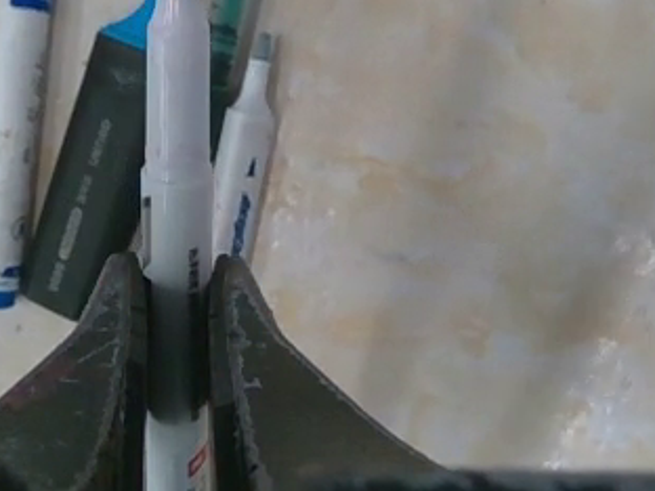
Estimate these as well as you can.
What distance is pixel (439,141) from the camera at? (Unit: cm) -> Roughly 22.5 cm.
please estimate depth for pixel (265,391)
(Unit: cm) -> Maybe 9.1 cm.
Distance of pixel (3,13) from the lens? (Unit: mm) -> Close to 226 mm.
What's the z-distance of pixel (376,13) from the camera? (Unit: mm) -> Close to 224 mm.
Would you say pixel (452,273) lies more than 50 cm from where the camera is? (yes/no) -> no
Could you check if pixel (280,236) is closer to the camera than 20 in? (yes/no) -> yes
